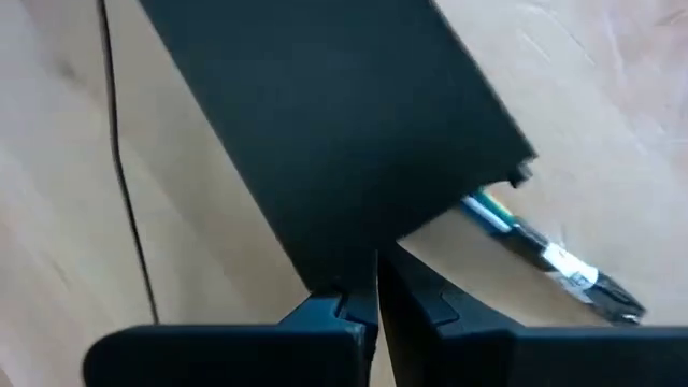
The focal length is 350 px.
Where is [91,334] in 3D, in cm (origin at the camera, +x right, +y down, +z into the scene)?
(-9.7, 5.4, 13.2)

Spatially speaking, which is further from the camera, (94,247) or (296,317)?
(94,247)

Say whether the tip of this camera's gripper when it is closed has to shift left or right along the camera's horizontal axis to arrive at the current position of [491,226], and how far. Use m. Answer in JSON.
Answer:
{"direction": "right", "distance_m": 0.039}

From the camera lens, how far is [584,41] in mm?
116

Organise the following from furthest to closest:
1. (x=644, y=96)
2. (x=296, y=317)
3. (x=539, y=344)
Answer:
(x=644, y=96) > (x=296, y=317) > (x=539, y=344)

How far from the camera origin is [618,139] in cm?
11.4

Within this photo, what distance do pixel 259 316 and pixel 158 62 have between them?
10.3 cm

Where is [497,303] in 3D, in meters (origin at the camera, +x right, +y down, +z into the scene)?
(0.051, 0.037, 0.116)

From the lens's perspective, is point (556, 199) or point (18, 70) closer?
point (556, 199)

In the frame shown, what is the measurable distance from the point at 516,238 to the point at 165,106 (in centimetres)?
13.5

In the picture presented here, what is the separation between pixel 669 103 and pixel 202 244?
0.17 meters

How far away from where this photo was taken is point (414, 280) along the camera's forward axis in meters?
0.07

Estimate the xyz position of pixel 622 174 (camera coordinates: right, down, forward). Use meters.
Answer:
(0.092, -0.006, 0.114)

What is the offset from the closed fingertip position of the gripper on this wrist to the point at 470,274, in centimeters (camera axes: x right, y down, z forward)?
(3.2, 0.9, 0.8)

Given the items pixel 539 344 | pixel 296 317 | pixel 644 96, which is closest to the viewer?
pixel 539 344

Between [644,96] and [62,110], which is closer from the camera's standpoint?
[644,96]

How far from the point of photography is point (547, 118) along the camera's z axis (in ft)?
0.38

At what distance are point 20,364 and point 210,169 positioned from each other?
107mm

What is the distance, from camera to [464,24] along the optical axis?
0.396 ft

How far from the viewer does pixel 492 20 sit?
0.12 m

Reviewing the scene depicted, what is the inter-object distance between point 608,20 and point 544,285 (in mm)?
91

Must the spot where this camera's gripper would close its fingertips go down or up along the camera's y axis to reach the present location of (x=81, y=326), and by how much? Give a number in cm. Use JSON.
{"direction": "down", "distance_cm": 3.2}

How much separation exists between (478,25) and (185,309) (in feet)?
0.48

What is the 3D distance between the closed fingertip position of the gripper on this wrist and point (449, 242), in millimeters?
27

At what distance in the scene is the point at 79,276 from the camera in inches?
5.26

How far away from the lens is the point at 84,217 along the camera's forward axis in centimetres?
13.4

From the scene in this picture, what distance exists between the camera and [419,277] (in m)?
0.08
